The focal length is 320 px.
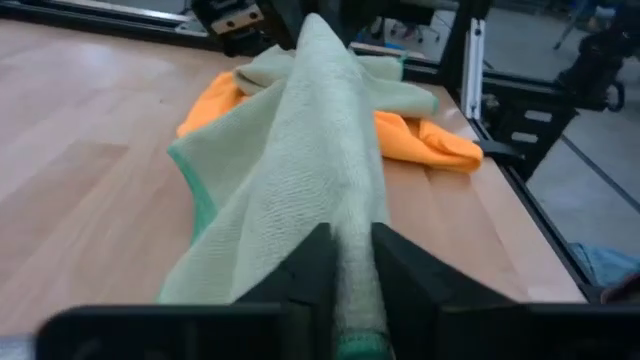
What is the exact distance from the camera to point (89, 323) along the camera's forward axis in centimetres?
3.5

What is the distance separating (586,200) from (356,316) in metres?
1.764

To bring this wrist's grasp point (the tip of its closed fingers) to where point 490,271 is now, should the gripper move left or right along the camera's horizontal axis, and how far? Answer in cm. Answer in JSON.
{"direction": "right", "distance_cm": 11.4}

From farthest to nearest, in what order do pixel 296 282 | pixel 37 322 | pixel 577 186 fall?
pixel 577 186
pixel 37 322
pixel 296 282

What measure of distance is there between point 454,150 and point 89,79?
424 mm

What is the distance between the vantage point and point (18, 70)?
372mm

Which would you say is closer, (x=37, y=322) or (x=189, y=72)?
(x=37, y=322)

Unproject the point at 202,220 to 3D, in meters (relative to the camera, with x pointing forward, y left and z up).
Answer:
(0.223, 0.083, -0.026)

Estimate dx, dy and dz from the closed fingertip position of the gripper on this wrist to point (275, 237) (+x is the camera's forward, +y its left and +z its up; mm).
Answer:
(3, 27, 0)

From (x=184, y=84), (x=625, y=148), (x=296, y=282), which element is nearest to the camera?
(x=296, y=282)

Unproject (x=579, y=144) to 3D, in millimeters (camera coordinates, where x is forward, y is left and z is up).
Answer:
(1851, -1486, 223)

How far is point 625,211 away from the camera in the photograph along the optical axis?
54.98 inches

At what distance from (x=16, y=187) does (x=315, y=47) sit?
0.243 metres

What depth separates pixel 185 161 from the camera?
224 mm

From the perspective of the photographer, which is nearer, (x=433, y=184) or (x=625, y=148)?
(x=433, y=184)

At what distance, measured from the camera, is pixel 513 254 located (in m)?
0.254

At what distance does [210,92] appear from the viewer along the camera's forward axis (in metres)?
0.377

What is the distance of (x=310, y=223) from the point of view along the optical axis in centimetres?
11.1

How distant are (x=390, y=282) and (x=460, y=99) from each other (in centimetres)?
46.4

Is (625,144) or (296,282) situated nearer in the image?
(296,282)

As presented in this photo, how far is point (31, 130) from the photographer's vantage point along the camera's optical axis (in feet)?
0.950

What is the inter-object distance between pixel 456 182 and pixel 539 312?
0.308 meters

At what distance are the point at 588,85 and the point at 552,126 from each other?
0.077 m

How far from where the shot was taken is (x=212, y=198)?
0.224 meters

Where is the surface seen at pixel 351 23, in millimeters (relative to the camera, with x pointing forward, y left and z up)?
(242, -22, 120)

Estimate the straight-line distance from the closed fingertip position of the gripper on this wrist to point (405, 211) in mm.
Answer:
178

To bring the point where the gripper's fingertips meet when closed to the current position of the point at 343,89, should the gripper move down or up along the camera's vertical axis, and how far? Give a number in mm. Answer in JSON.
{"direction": "up", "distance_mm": 61}
